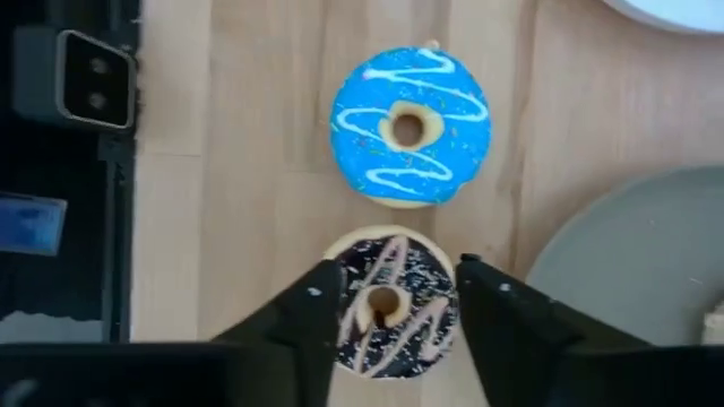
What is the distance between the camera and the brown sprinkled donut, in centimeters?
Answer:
19.4 centimeters.
